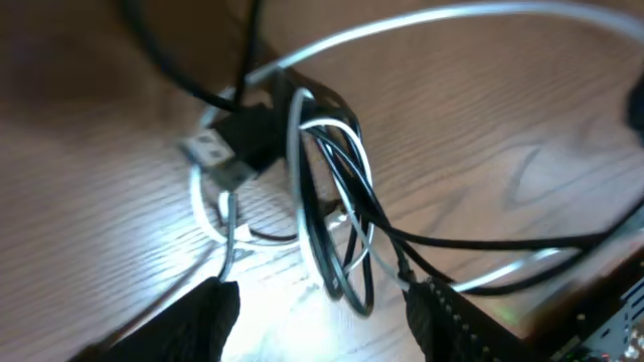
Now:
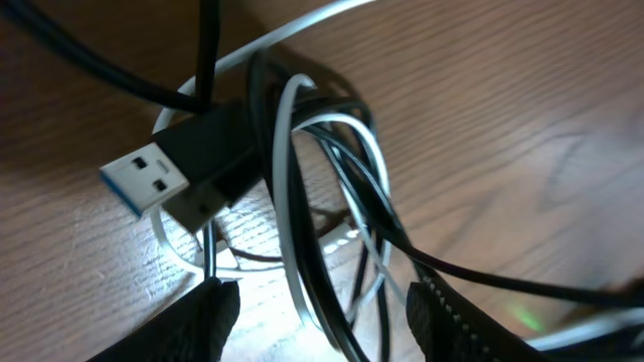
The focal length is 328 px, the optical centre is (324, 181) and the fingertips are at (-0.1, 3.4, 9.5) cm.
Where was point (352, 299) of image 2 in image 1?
[343, 265]
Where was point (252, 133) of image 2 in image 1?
[274, 128]
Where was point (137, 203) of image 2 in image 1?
[203, 162]
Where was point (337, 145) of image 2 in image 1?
[331, 144]
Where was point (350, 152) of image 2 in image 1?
[341, 150]
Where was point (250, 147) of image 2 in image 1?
[273, 136]
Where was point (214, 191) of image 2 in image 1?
[246, 166]
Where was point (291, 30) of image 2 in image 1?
[299, 56]
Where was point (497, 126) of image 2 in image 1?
[463, 135]
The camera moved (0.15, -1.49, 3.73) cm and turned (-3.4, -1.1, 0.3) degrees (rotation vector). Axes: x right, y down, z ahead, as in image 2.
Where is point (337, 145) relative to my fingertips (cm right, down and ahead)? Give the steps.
Match in image 1: (331, 144)
Lens distortion: small
Corrected for the turn = (331, 144) rotated by (3.4, 1.1, -0.3) degrees = (337, 124)
Shift in y = 124 - 145 = -21 px
Pixels from centre = 124 - 181 = -57 px
Depth = (focal length * move down - pixels from centre * move ahead) / shift = (328 * (-1.49) - (-57) * 3.73) / (-21) = (-488.72 - (-212.61)) / (-21) = -276.11 / (-21) = 13.1 cm
Right of the camera = (x - centre x) * depth / focal length = (337 - 324) * 13.1 / 328 = 0.5 cm
Down from the camera = (y - centre y) * depth / focal length = (145 - 181) * 13.1 / 328 = -1.4 cm
From the fingertips = (right, down, depth) - fingertips = (0.5, -1.4, 13.1) - (-0.1, 3.4, 9.5) = (0.6, -4.8, 3.6) cm
Is that point where the fingertips would close? no
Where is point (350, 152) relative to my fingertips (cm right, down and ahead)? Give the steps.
Match in image 1: (341, 150)
Lens distortion: small
Corrected for the turn = (341, 150) rotated by (3.4, 1.1, -0.3) degrees = (347, 130)
Shift in y = 130 - 152 = -22 px
Pixels from centre = 130 - 181 = -51 px
Depth = (focal length * move down - pixels from centre * move ahead) / shift = (328 * (-1.49) - (-51) * 3.73) / (-22) = (-488.72 - (-190.23)) / (-22) = -298.49 / (-22) = 13.6 cm
Right of the camera = (x - centre x) * depth / focal length = (350 - 324) * 13.6 / 328 = 1.1 cm
Down from the camera = (y - centre y) * depth / focal length = (152 - 181) * 13.6 / 328 = -1.2 cm
From the fingertips = (right, down, depth) - fingertips = (1.1, -1.2, 13.6) - (-0.1, 3.4, 9.5) = (1.2, -4.6, 4.1) cm
Is that point where the fingertips would close? no
